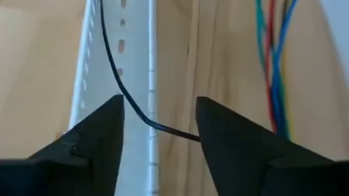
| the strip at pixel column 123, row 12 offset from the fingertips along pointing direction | 5.9in. |
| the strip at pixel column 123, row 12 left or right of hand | Left. |
